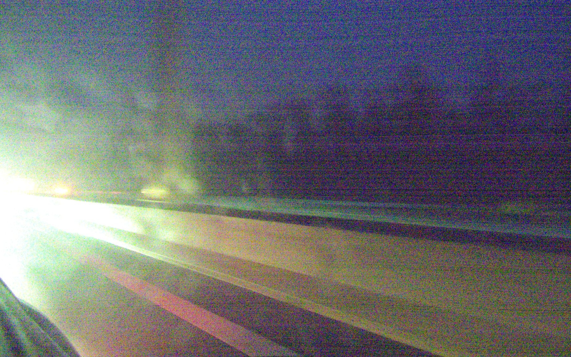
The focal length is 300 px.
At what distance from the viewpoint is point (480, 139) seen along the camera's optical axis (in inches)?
1856

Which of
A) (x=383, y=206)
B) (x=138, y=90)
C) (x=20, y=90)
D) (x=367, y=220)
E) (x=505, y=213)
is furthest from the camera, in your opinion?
(x=383, y=206)

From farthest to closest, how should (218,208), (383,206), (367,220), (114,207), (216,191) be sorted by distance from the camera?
(216,191) → (383,206) → (114,207) → (218,208) → (367,220)

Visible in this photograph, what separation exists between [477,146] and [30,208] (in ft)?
181

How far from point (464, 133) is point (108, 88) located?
55922 millimetres

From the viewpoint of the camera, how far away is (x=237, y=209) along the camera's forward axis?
23.1 ft

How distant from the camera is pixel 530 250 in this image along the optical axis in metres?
2.35

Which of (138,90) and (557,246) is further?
(557,246)

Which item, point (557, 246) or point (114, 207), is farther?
point (114, 207)

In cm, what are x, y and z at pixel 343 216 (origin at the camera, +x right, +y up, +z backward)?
(112, -67, -531)

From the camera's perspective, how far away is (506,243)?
2724 millimetres

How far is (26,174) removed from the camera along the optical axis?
13.9ft

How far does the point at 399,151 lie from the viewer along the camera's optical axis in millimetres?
50732

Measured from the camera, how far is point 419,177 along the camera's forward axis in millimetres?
50973

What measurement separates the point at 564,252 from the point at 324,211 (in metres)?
3.62

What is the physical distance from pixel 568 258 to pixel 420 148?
51558 millimetres

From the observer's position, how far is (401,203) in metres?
21.1

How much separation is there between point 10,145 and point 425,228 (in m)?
5.95

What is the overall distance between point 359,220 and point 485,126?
52495 mm

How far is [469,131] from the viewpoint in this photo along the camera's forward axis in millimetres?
47213

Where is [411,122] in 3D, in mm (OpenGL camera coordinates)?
(21677, 8905, -49186)

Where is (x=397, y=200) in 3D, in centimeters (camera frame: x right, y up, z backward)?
(835, -161, -2126)

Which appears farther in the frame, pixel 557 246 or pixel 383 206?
pixel 383 206
